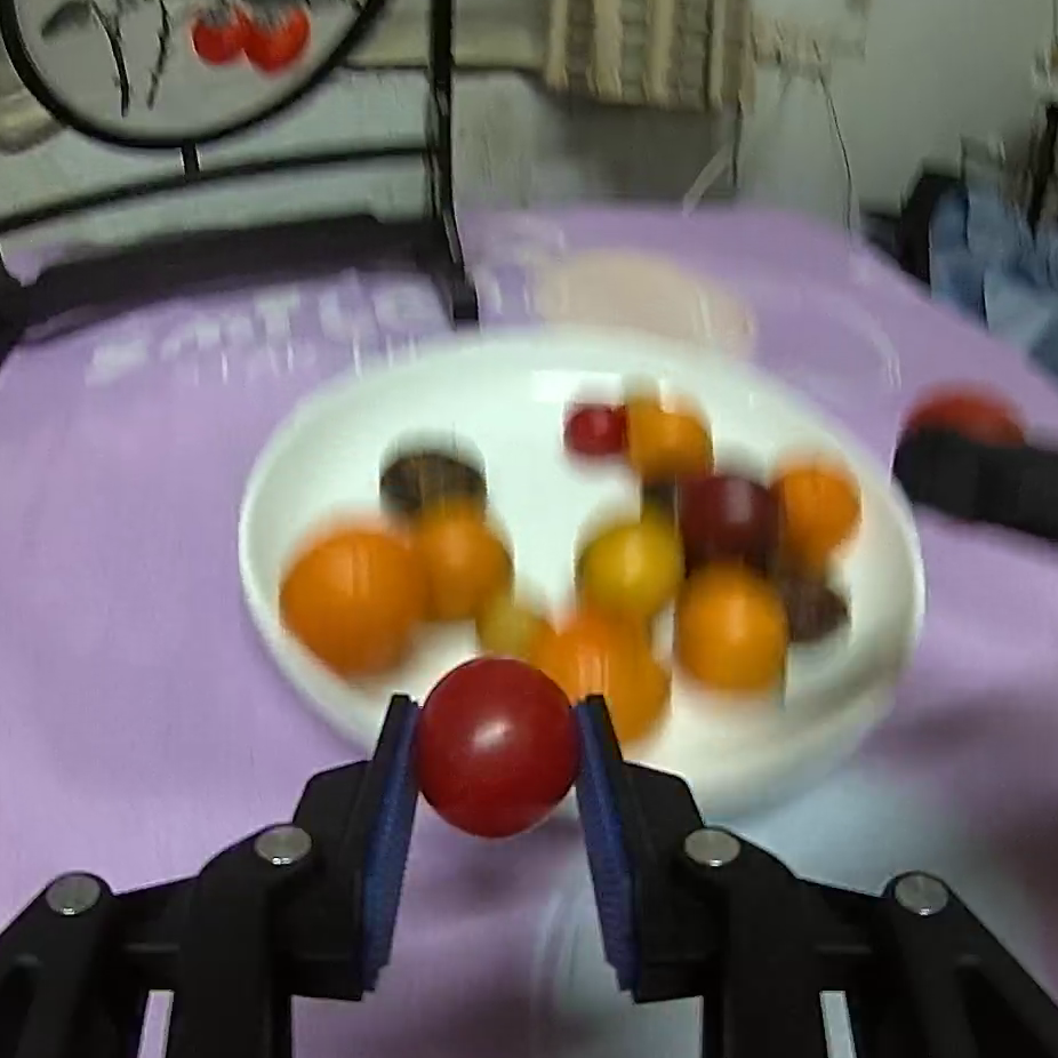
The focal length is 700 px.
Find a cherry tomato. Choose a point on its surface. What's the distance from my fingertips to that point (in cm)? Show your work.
Where the fingertips would meet: pixel (491, 717), depth ≈ 13.1 cm
Cherry tomato: pixel (496, 729), depth ≈ 10.6 cm
Forward = object depth - fingertip depth = 10.6 - 13.1 = -2.5 cm
Right of the fingertips ≈ 0.1 cm
Down from the fingertips ≈ -0.5 cm
Straight-line distance = √(forward² + right² + down²) = √((-2.5)² + 0.1² + (-0.5)²) = 2.6 cm
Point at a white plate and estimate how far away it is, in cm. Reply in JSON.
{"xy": [496, 394], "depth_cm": 33.9}
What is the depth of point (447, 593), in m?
0.217
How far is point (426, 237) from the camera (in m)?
0.456
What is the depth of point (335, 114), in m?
0.913
